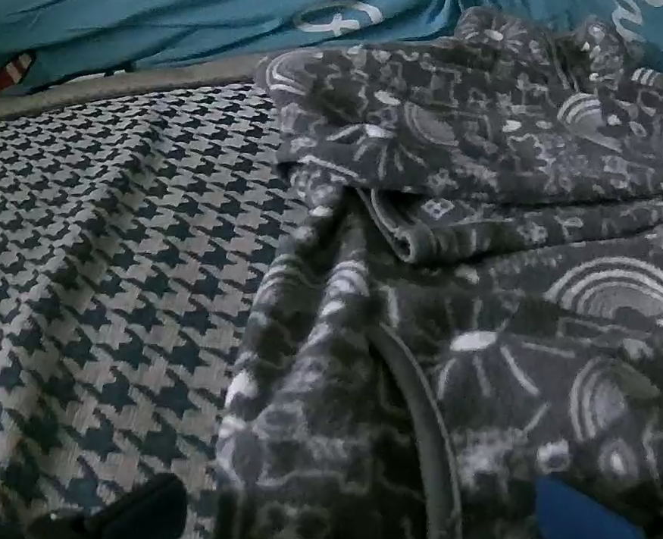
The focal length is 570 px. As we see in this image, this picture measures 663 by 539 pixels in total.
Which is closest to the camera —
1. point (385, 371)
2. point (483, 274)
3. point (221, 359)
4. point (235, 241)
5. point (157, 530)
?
point (157, 530)

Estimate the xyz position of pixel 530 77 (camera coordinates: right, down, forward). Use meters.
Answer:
(0.136, -0.138, 0.364)

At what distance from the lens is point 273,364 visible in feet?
0.606

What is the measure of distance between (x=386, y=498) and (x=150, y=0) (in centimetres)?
48.8

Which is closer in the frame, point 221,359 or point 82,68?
point 221,359

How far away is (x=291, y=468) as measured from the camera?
145 mm

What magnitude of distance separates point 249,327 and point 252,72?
13.00 inches

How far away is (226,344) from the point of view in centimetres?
22.1

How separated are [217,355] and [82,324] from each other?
0.069m

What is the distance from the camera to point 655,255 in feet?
0.746

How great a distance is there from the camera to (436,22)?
1.526 ft

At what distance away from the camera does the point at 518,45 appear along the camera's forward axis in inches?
15.24

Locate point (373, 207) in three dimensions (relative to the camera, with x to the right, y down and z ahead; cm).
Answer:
(2.0, -2.9, 26.4)

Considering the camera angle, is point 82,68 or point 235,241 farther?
point 82,68

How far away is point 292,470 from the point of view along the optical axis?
144 millimetres

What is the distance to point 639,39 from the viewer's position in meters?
0.458

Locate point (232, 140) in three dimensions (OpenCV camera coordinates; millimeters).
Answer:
(-65, -86, 365)

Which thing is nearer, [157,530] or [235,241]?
[157,530]

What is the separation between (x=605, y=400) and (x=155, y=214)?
9.62 inches

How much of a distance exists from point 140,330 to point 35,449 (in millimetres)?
70

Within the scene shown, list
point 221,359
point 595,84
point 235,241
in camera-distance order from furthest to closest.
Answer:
1. point 595,84
2. point 235,241
3. point 221,359

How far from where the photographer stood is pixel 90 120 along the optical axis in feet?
1.377

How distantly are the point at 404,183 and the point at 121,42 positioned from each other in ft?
1.197
